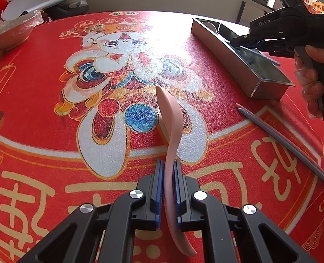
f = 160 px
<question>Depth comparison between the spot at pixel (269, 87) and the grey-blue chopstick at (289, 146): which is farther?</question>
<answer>The spot at pixel (269, 87).</answer>
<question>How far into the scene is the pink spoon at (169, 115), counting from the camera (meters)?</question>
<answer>About 0.133 m.</answer>
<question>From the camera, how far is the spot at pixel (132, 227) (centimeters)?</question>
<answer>About 6.7 cm.</answer>
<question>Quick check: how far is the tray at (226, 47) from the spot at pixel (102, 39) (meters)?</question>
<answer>About 0.239 m.</answer>
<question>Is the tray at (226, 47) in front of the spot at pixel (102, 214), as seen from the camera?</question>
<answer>No.</answer>
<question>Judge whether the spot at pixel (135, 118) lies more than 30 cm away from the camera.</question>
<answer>No.</answer>
